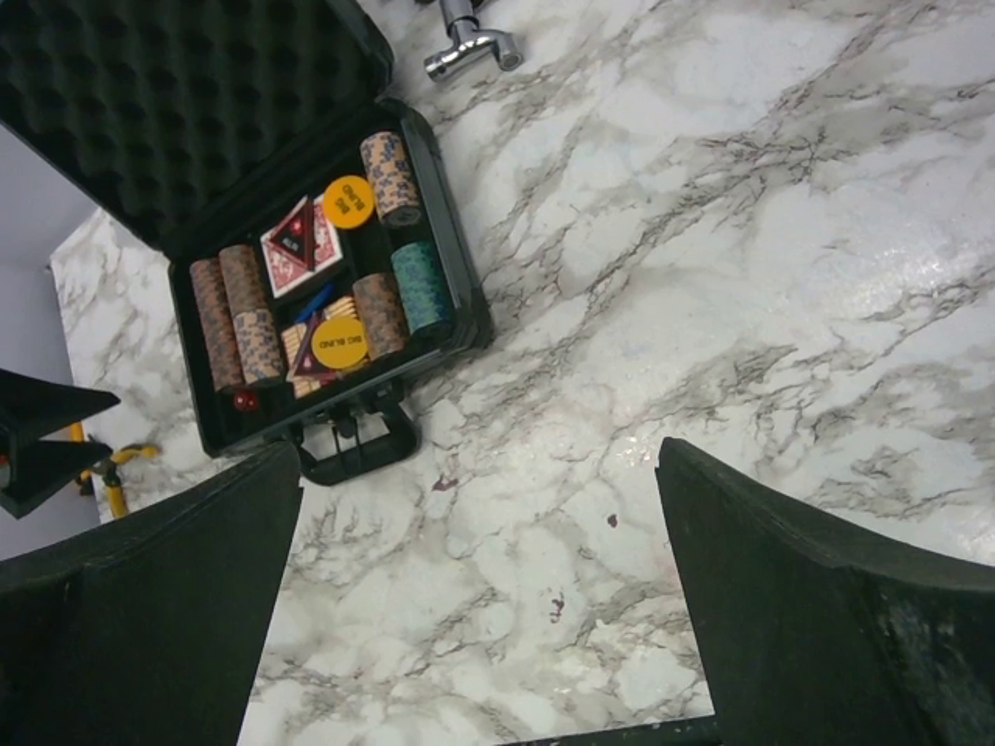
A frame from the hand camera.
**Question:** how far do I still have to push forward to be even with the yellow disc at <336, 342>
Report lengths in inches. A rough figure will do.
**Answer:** Approximately 11 inches.

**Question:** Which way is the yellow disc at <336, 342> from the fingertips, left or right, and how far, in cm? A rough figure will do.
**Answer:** Left by 13 centimeters.

